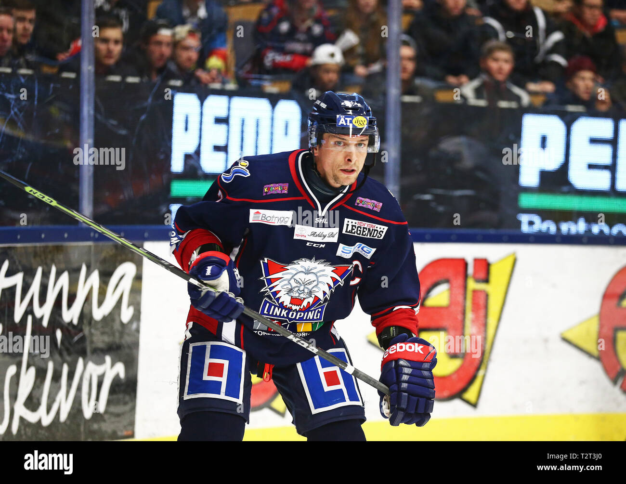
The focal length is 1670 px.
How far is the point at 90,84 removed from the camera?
334 inches

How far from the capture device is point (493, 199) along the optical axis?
10039 mm

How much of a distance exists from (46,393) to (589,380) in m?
3.58

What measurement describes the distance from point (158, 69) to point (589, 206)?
3.04 metres

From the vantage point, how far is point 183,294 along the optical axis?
8867 mm

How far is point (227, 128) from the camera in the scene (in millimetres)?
9078

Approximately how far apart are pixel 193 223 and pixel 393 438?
371cm

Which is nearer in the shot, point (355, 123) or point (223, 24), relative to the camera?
point (355, 123)

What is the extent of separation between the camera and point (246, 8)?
904 cm

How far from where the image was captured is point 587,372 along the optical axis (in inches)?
401

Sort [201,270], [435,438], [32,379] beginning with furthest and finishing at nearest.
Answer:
[435,438]
[32,379]
[201,270]

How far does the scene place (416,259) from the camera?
9.77 metres

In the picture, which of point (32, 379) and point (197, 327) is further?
point (32, 379)

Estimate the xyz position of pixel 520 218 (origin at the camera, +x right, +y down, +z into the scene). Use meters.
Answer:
(1.26, -0.14, 10.12)

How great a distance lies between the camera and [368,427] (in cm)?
959

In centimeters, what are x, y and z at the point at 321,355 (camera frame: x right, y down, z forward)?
(3, 41, 605)

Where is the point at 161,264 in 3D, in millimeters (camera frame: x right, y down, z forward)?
(-538, 78, 5898)

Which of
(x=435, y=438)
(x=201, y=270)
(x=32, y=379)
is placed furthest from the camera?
(x=435, y=438)

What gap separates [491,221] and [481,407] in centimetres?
111

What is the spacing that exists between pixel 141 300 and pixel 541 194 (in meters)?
2.77

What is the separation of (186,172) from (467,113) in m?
1.90

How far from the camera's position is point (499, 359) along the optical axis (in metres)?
9.94
